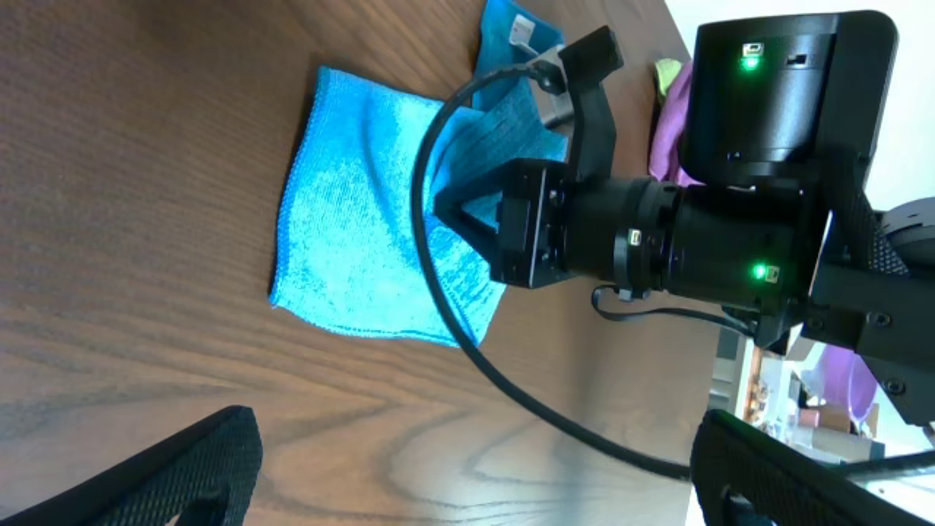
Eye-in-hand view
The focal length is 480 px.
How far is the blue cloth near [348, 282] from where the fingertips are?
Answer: About 19.9 cm.
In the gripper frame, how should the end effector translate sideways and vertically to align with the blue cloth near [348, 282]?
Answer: 7.2 cm left / 6.1 cm down.
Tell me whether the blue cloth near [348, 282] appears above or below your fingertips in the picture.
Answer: Above.
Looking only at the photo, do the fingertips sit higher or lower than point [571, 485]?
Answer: Higher.
